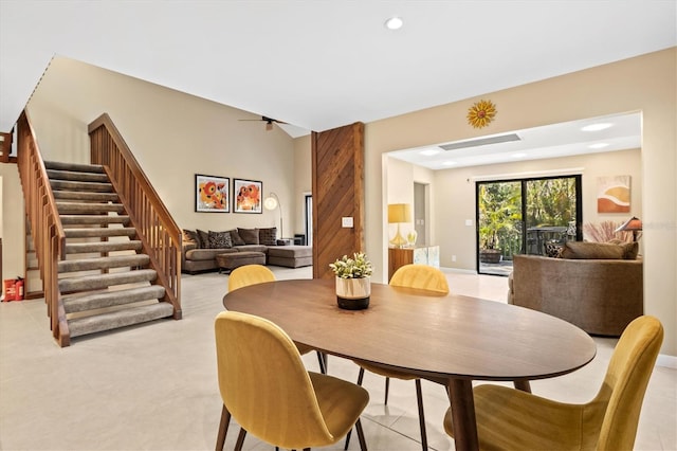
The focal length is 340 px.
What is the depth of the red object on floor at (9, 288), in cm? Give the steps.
Edges: (8, 278), (8, 301)
True size: about 30.6 cm
Apparent size = 301 - 278 = 23 px
Distance from the camera = focal length * true size / apparent size = 340 * 30.6 / 23 = 452.3 cm
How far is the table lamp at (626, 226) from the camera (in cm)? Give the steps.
Edges: (615, 229), (636, 240)
True size: about 26.9 cm
Apparent size = sqrt((636 - 615)^2 + (240 - 229)^2) = 24 px
Distance from the camera = focal length * true size / apparent size = 340 * 26.9 / 24 = 381.1 cm
